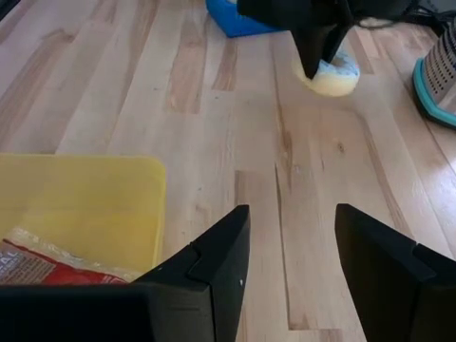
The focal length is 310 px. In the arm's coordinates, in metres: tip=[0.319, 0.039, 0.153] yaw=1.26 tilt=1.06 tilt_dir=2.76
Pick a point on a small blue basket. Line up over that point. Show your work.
Small blue basket: pixel (238, 27)
Spot straight below the gripper: (257, 331)
Offset right in the image ≈ -0.043 m
Offset up in the image ≈ 0.414 m
Image right, in the arm's axes = (cos(yaw), sin(yaw)) = (cos(1.26), sin(1.26)) = (0.306, 0.952)
Image up, in the arm's axes = (-sin(yaw), cos(yaw)) = (-0.952, 0.306)
Move = offset right × image right + offset up × image up = -0.043 × (0.306, 0.952) + 0.414 × (-0.952, 0.306) = (-0.407, 0.086) m
Goal = tip + move = (0.319, 0.039) + (-0.407, 0.086) = (-0.088, 0.125) m
Length of the move = √((-0.407)² + 0.086²) = 0.416 m
Lined up already (within 0.02 m)? 0.416 ≥ 0.02, so no
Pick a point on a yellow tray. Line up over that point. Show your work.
Yellow tray: pixel (85, 200)
Spot straight below the gripper: (257, 331)
Offset right in the image ≈ -0.152 m
Offset up in the image ≈ 0.091 m
Image right, in the arm's axes = (cos(yaw), sin(yaw)) = (cos(1.26), sin(1.26)) = (0.306, 0.952)
Image up, in the arm's axes = (-sin(yaw), cos(yaw)) = (-0.952, 0.306)
Move = offset right × image right + offset up × image up = -0.152 × (0.306, 0.952) + 0.091 × (-0.952, 0.306) = (-0.133, -0.117) m
Goal = tip + move = (0.319, 0.039) + (-0.133, -0.117) = (0.186, -0.078) m
Length of the move = √((-0.133)² + (-0.117)²) = 0.177 m
Lined up already (within 0.02 m)? 0.177 ≥ 0.02, so no
